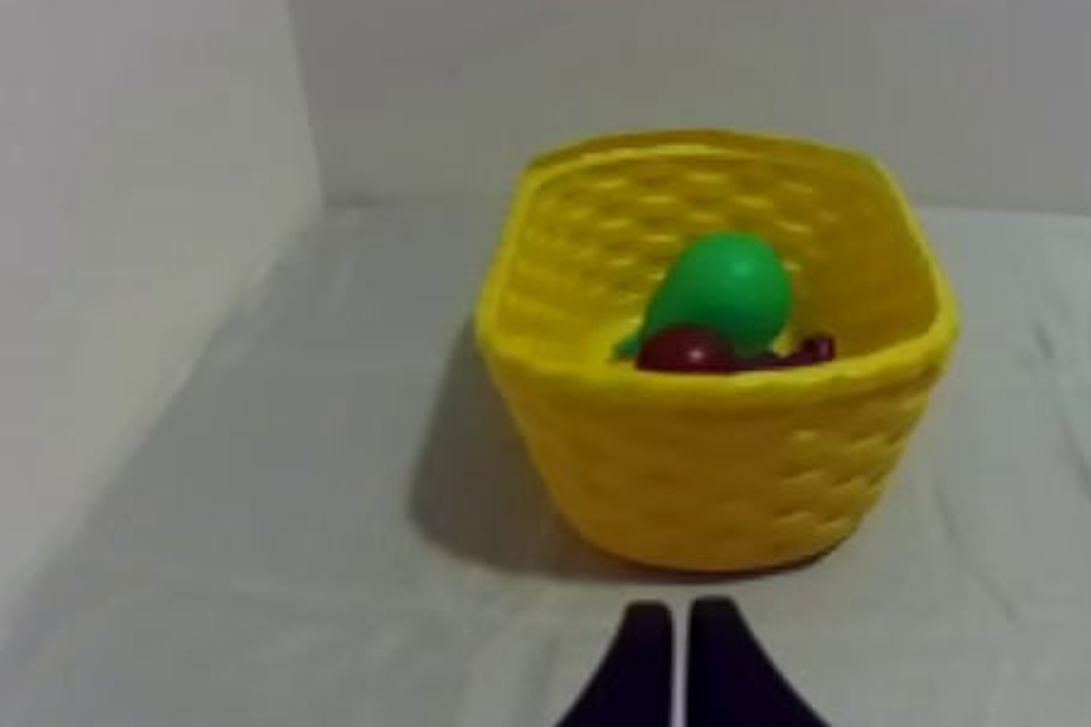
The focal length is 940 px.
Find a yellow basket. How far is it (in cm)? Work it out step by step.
Position in the image: (716, 471)
Edges: (479, 312), (928, 387)
Apparent span = √((928 − 479)² + (387 − 312)²) = 455 px
Actual span ≈ 17.1 cm
Distance from the camera = focal length × actual span / apparent span = 940 × 17.1 / 455 = 35.3 cm
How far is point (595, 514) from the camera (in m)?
0.37
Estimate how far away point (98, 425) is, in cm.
44.6
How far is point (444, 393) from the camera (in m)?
0.50
